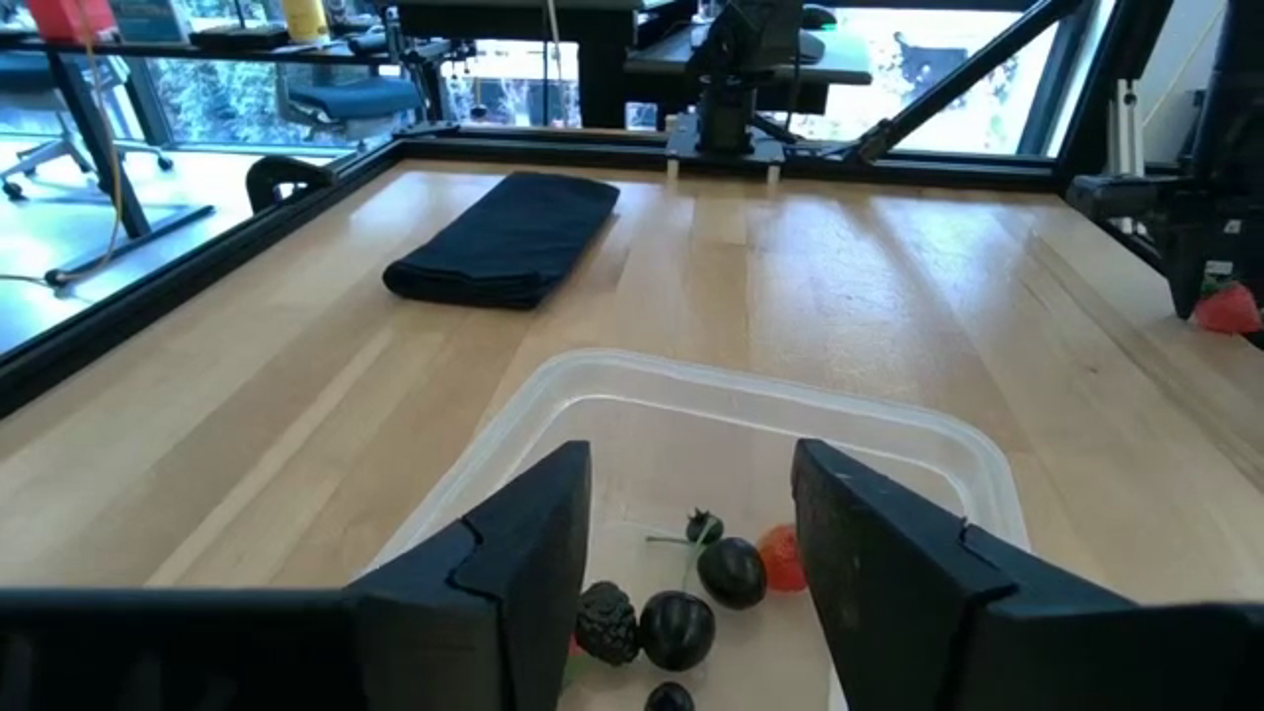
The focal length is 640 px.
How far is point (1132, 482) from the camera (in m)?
0.31
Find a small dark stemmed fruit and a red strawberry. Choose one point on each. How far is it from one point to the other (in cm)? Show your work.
Small dark stemmed fruit: pixel (731, 565), depth ≈ 23.8 cm
Red strawberry: pixel (779, 544), depth ≈ 25.0 cm
Gap across the image ≈ 2.1 cm
Depth gap = 25.0 − 23.8 = 1.2 cm
Total distance = √(gap across the image² + depth gap²) = √(2.1² + 1.2²) = 2.4 cm
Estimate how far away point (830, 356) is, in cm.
39.8
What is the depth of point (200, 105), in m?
3.02
